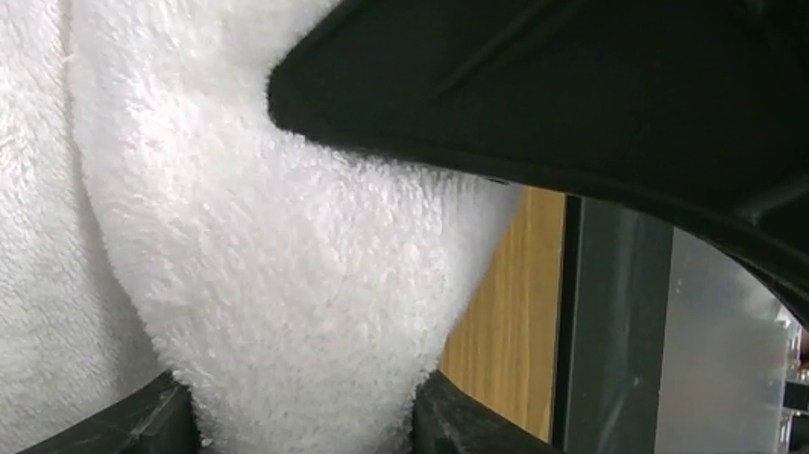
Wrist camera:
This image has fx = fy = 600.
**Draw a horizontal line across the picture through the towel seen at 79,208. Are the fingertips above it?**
no

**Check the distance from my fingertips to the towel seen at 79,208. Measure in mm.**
62 millimeters

